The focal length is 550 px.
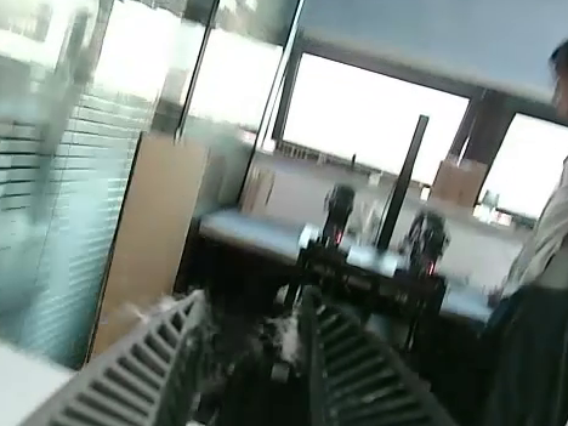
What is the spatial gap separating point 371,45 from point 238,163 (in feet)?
2.77

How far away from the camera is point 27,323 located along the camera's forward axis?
1.07 m

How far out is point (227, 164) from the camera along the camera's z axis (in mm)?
1913

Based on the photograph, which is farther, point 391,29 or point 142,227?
point 391,29

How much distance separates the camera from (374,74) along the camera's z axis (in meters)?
2.41

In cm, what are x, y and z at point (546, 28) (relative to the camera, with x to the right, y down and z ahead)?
(102.1, -72.0, 221.0)

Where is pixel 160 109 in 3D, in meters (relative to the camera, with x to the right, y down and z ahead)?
(-0.313, -0.262, 1.368)

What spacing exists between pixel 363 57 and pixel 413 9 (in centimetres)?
27.4

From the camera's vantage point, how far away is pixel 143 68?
124.2 cm

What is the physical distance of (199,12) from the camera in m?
1.43

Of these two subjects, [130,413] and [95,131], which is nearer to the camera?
[130,413]

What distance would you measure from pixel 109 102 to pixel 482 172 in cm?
156.7

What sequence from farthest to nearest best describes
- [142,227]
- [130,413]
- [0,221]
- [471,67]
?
[471,67] → [142,227] → [0,221] → [130,413]

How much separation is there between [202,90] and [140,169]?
13.47 inches

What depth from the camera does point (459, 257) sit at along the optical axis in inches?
88.16

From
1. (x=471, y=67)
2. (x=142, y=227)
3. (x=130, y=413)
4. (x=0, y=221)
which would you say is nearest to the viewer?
(x=130, y=413)

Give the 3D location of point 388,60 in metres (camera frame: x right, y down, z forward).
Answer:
(0.451, -0.659, 2.391)

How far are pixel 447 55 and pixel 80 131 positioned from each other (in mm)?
1706

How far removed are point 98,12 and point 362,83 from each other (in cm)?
155.7

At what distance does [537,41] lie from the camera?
2.22m

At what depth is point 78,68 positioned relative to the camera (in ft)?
3.36

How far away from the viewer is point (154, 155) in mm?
1380

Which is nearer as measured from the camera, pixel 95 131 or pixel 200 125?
pixel 95 131
